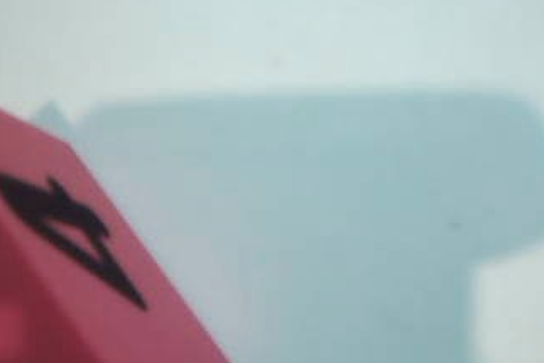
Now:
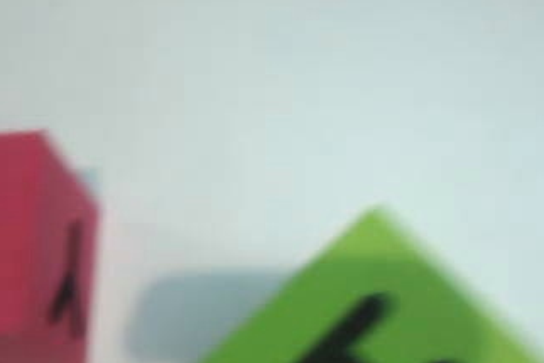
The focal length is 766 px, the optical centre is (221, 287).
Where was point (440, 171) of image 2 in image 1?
out of view
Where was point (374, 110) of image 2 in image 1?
out of view
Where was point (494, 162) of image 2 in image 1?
out of view
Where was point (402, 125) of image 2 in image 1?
out of view
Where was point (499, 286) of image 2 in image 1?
out of view
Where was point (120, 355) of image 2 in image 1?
out of view
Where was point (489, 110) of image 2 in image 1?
out of view
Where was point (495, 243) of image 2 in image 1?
out of view
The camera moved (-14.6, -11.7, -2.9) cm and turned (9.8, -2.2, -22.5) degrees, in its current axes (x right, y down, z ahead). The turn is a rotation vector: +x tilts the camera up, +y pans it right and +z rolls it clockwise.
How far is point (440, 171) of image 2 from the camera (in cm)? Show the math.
Match in image 1: out of view, so can't triangulate
Estimated depth ~ 21.9 cm
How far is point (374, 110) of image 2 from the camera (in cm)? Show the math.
Match in image 1: out of view, so can't triangulate
Estimated depth ~ 22.7 cm
